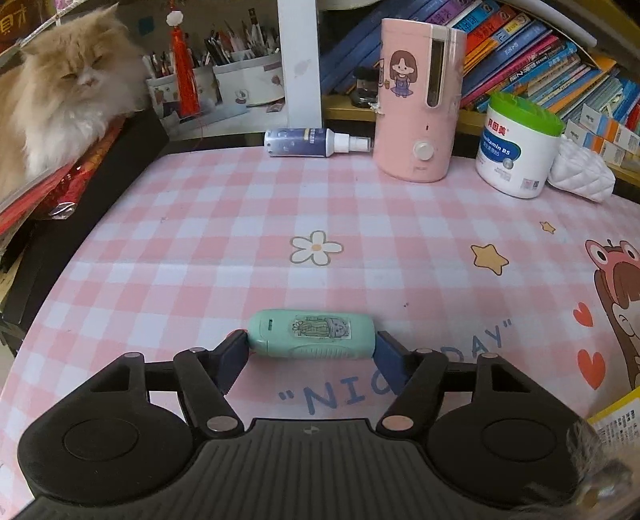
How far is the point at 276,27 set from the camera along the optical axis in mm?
417

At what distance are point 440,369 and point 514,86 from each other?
1.540 ft

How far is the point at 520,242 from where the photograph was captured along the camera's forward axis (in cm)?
22.0

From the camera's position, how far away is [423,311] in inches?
7.09

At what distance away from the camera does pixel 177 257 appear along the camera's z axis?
22.4 centimetres

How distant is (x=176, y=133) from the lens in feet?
1.350

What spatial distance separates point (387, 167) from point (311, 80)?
0.433 feet

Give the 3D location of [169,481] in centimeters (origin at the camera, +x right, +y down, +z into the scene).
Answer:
(-2.5, 3.8, 3.9)

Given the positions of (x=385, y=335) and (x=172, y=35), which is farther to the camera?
(x=172, y=35)

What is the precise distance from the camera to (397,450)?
1.91 inches

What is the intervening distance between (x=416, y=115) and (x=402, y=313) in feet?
0.586

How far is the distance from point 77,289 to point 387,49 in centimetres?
34.9

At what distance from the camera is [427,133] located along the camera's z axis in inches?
9.59

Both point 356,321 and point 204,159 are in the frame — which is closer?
point 356,321

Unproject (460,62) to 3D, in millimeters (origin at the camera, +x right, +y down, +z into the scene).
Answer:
(136, -182, 197)

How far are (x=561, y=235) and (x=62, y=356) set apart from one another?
0.461 m

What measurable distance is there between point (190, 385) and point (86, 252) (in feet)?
0.838

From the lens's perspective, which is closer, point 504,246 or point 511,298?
point 511,298

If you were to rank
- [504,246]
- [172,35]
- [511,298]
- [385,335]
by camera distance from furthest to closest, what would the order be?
[172,35]
[504,246]
[511,298]
[385,335]

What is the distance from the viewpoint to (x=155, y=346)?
6.69 inches

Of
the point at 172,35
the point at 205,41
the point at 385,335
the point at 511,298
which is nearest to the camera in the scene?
the point at 385,335

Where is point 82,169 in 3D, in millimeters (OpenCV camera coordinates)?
(-251, -107, 250)

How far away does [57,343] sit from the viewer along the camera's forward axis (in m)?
0.167
